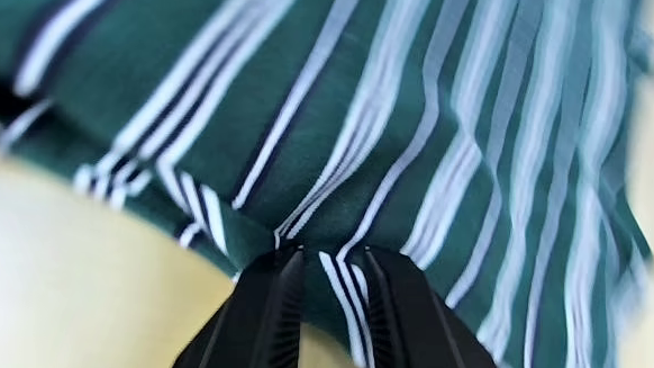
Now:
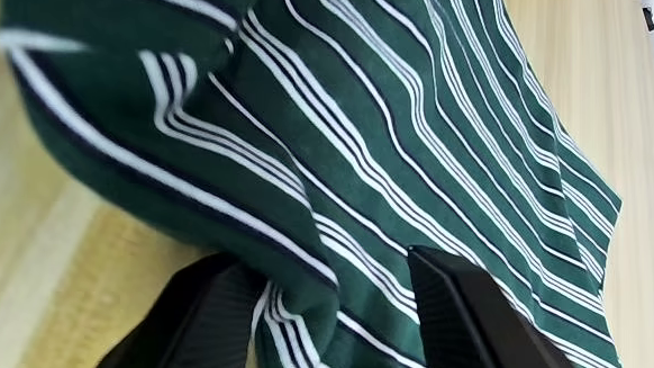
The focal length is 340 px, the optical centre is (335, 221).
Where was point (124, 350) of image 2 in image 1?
on the gripper
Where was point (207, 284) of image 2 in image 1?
on the gripper
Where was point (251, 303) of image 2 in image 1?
on the gripper
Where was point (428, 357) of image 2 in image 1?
on the gripper
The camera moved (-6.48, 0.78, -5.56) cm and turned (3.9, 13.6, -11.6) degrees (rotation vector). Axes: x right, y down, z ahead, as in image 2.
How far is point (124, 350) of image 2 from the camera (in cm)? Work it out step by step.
In image 1: it moves with the camera, so can't triangulate
Depth by eye ≈ 5.7 cm
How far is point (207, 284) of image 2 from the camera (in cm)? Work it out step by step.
In image 1: it moves with the camera, so can't triangulate
Depth by eye ≈ 6.8 cm
